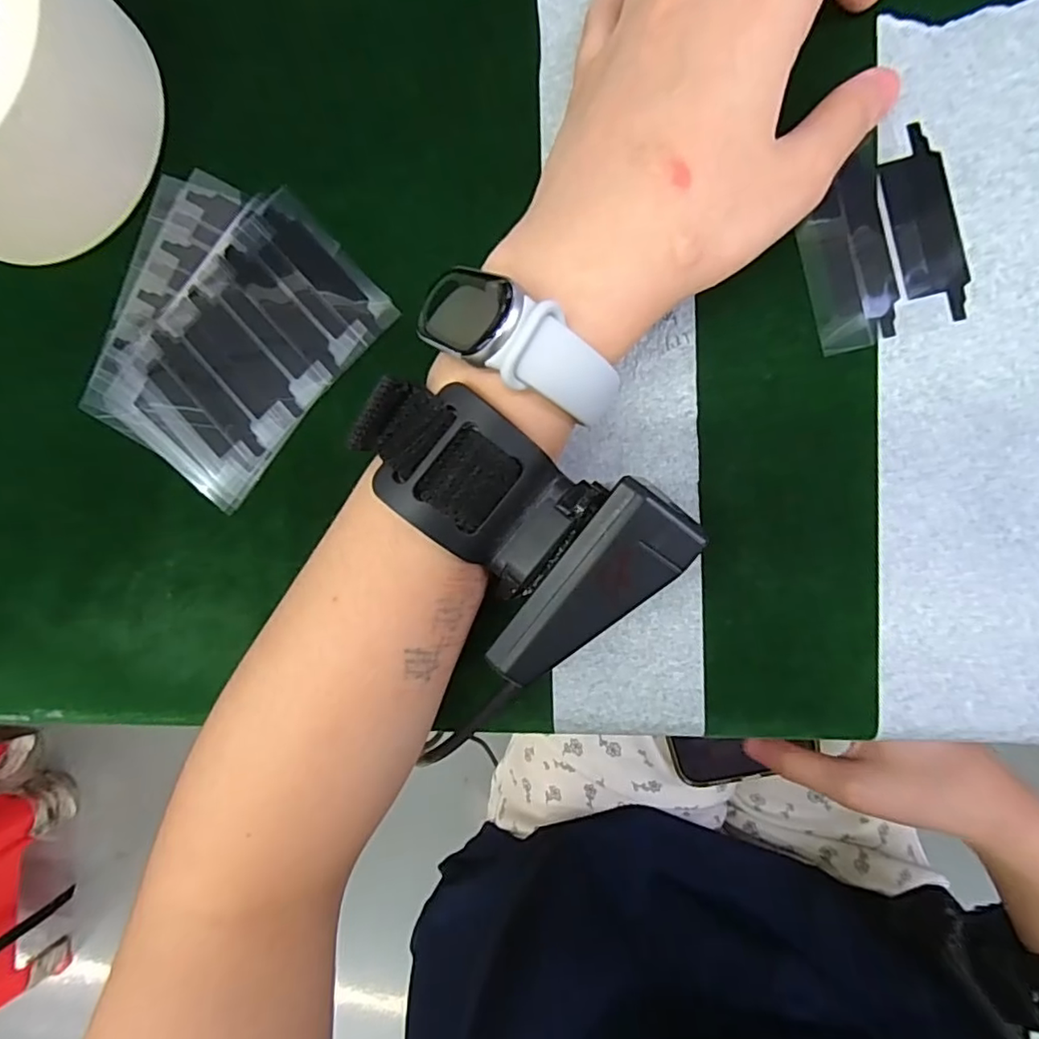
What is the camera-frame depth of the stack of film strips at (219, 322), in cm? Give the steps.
Opposite edges: (298, 200), (108, 425)
Physical size across the line of sight ~ 11.5 cm
Size in the image = sqrt((298 - 108)**2 + (425 - 200)**2) = 294 px
Focal length ~ 580 px
Distance = focal length * physical size / size in the image = 580 * 11.5 / 294 = 22.7 cm
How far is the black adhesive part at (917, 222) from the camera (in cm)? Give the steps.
Opposite edges: (908, 125), (954, 321)
Physical size across the line of sight ~ 6.5 cm
Size in the image = sqrt((954 - 908)**2 + (321 - 125)**2) = 201 px
Distance = focal length * physical size / size in the image = 580 * 6.5 / 201 = 18.8 cm
